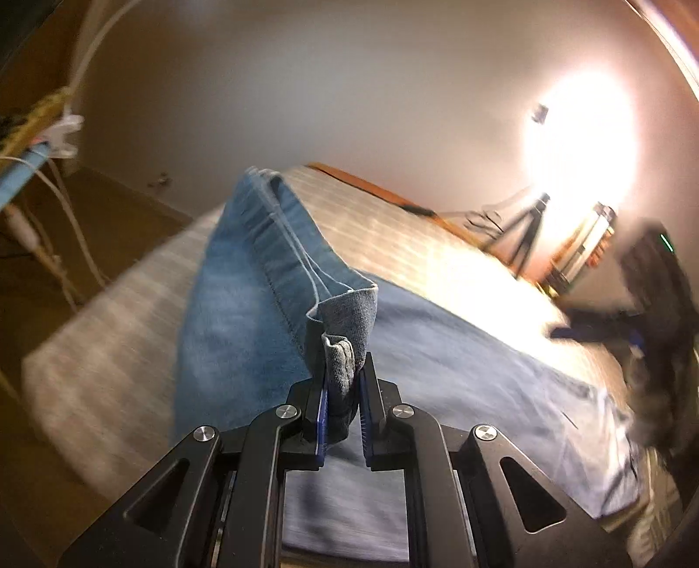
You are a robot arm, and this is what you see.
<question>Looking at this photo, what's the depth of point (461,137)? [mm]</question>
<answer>462</answer>
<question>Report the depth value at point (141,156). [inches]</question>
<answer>25.0</answer>
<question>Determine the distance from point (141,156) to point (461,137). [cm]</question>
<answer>95.9</answer>
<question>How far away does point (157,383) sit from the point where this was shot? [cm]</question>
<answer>12.9</answer>
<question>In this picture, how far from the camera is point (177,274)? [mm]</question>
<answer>193</answer>
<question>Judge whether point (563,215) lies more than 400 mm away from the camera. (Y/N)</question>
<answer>Y</answer>
